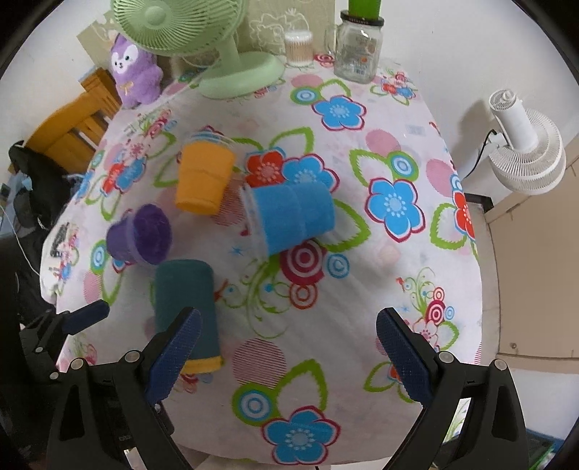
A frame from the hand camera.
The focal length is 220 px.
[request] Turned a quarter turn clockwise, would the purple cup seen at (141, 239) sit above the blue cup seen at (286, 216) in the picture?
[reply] Yes
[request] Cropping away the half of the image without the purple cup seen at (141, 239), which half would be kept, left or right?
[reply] Left
